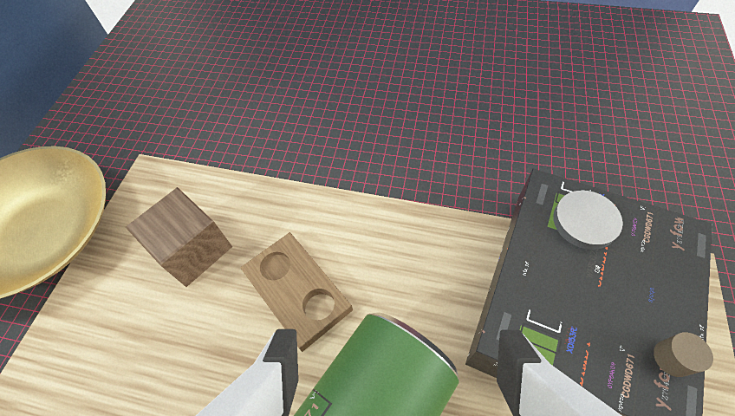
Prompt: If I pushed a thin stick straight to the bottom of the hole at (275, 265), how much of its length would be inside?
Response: 0.6 cm.

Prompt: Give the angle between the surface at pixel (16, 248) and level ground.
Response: 0 deg.

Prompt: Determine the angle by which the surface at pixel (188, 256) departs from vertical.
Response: 0 deg.

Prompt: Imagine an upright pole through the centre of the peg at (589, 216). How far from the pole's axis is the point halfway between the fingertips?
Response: 19.1 cm.

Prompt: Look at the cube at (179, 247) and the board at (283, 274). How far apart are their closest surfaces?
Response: 2.6 cm.

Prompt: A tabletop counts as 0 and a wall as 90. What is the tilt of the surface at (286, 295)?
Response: 0 deg.

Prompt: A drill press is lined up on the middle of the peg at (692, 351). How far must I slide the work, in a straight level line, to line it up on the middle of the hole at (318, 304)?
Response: 23.8 cm.

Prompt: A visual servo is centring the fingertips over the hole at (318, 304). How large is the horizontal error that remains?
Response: 9.0 cm.

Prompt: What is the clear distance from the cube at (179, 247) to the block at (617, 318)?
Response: 21.5 cm.

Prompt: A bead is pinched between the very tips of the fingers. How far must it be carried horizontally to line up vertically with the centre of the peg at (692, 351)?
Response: 17.8 cm.

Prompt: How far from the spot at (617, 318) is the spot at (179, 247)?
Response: 31.4 cm.

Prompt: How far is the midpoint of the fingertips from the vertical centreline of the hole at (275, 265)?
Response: 13.9 cm.

